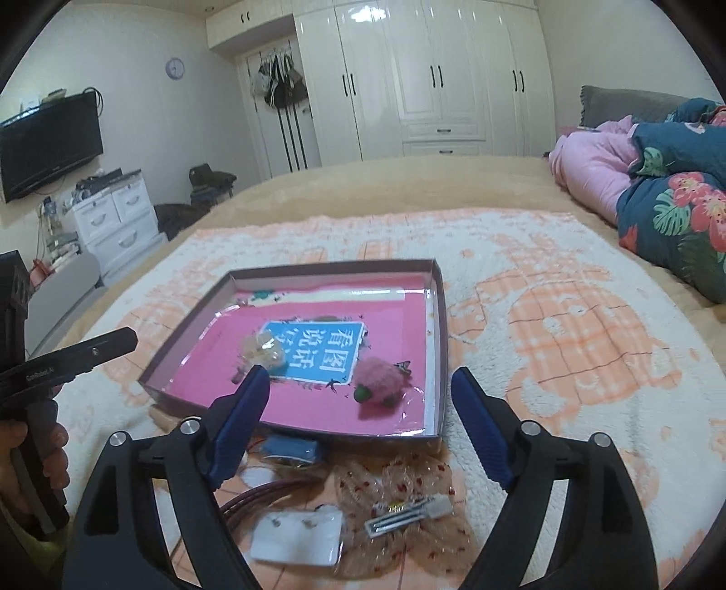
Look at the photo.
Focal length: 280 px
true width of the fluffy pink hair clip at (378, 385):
4 cm
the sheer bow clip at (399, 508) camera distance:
12 cm
